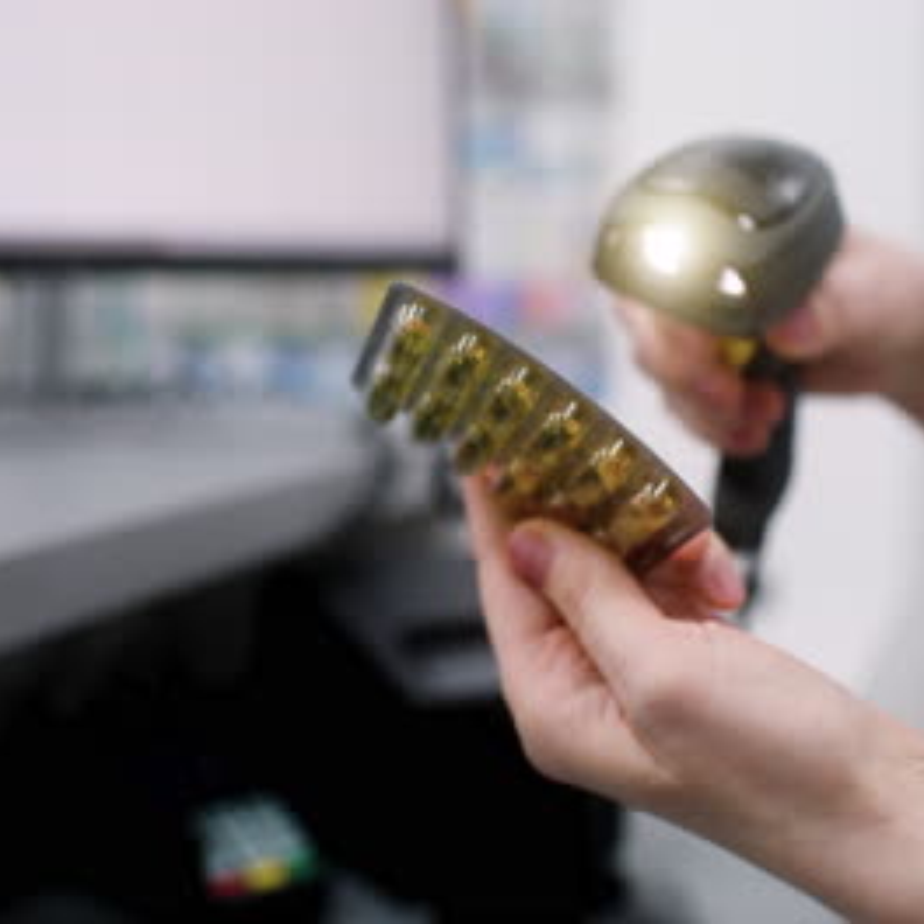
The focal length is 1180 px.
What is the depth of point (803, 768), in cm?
27.4
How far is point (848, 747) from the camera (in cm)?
27.8
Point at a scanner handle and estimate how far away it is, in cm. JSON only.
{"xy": [757, 470], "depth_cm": 46.0}
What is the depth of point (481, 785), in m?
0.627
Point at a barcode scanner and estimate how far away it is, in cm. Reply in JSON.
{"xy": [729, 278], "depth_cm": 37.6}
